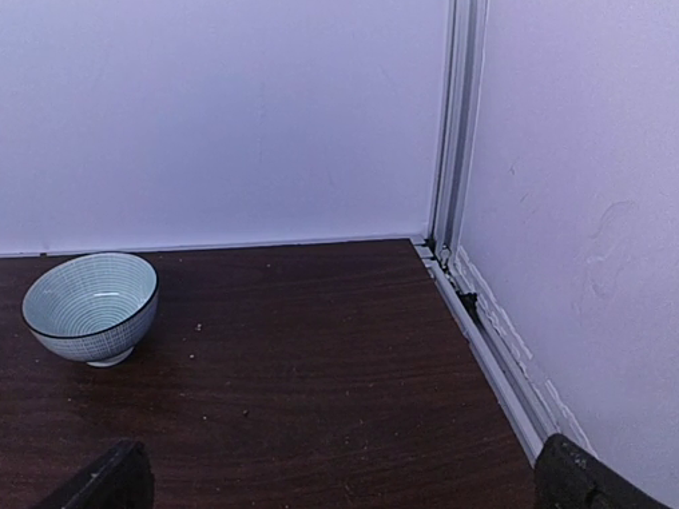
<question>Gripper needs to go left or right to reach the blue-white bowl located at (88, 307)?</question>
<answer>Left.</answer>
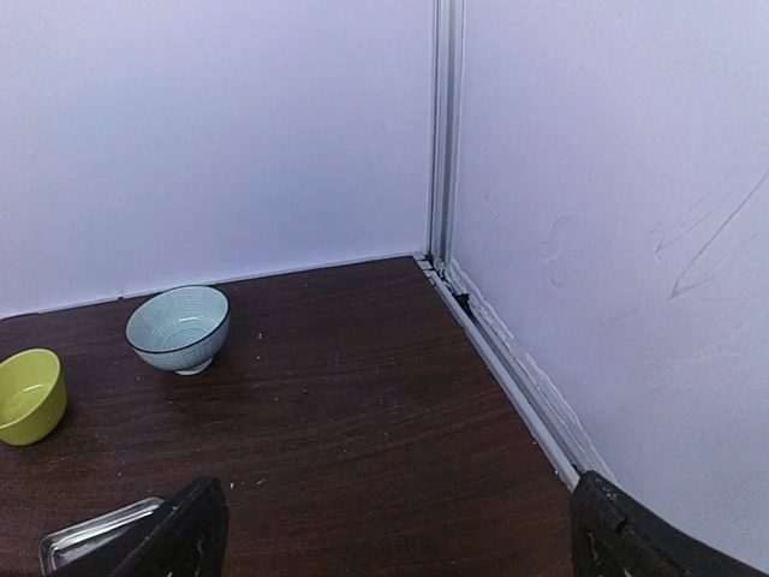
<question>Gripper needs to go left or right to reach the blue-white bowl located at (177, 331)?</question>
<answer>Left.</answer>
